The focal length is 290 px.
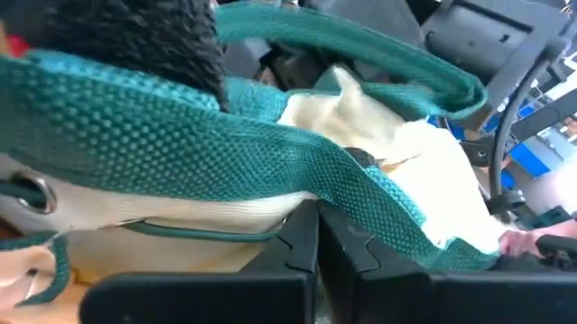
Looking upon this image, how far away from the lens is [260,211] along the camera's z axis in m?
0.099

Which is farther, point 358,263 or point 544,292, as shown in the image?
point 358,263

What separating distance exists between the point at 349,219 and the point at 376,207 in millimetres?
19

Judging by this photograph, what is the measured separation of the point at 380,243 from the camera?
70mm

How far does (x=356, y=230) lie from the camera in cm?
7.8

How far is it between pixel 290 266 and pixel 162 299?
0.099 ft

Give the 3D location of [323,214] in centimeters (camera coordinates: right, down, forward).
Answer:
(1.0, 1.5, 9.0)

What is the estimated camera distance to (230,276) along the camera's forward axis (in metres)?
0.035

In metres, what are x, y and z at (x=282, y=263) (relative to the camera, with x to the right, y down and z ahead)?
(-0.002, 0.021, 0.062)

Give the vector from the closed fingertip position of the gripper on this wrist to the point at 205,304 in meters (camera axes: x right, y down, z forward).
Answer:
(-0.021, -0.002, -0.074)

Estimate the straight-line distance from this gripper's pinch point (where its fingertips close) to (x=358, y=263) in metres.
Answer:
0.048

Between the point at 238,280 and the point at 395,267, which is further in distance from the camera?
the point at 395,267

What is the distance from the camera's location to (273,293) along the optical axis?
3.5 centimetres

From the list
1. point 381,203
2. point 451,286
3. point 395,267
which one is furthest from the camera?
point 381,203

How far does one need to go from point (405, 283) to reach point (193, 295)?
0.028 meters

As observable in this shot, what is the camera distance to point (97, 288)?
0.035m

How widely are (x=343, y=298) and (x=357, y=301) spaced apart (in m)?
0.012

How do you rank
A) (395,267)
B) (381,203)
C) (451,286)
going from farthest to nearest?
(381,203) > (395,267) > (451,286)

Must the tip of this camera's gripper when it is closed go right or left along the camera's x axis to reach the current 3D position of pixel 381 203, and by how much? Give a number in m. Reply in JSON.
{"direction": "right", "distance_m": 0.021}

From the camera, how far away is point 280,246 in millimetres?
70

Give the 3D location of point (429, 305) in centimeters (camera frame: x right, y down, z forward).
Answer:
(1.7, 1.7, 3.6)

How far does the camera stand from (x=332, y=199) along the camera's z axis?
0.105 m

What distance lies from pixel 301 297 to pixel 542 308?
0.030 meters

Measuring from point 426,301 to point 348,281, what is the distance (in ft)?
0.103

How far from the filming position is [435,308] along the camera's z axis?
0.036m
